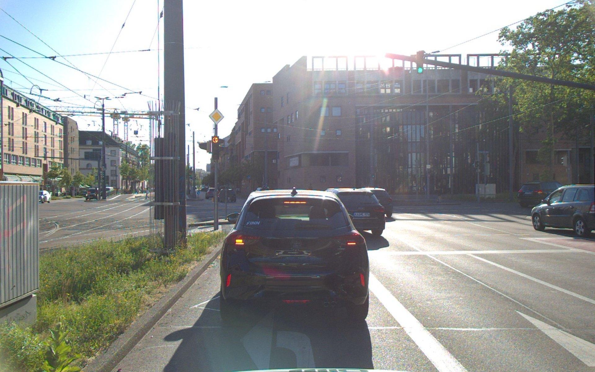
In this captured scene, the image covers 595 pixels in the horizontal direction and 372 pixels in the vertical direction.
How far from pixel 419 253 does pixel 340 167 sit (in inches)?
2490

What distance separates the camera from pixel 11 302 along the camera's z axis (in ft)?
14.9

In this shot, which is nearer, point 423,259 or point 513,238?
point 423,259

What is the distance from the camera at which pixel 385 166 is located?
7310 cm

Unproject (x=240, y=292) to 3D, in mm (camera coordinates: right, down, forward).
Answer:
(-665, 1116, 5366)

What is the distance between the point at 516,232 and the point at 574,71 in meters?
32.6

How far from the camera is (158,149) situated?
1036cm

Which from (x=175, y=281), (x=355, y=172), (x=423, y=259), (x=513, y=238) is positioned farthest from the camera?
(x=355, y=172)

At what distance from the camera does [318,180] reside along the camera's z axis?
74.8 m

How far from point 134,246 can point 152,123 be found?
292 cm

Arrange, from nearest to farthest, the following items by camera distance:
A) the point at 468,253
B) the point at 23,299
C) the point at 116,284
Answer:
the point at 23,299 < the point at 116,284 < the point at 468,253

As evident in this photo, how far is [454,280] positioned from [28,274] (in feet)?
20.4

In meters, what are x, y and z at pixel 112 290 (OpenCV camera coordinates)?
(-2.63, 1.42, 6.93)

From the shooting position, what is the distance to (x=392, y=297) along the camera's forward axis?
705 centimetres

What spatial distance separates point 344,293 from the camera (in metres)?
5.27

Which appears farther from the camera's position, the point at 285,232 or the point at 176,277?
the point at 176,277

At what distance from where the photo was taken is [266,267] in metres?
5.36

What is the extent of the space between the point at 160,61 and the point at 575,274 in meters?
8.97

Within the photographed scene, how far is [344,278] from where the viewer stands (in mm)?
5337

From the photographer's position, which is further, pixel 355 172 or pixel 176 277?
pixel 355 172

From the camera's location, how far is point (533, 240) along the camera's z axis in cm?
1440

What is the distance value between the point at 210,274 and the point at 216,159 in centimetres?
965

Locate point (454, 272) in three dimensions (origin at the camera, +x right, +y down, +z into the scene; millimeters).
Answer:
(2717, 1529, 8921)
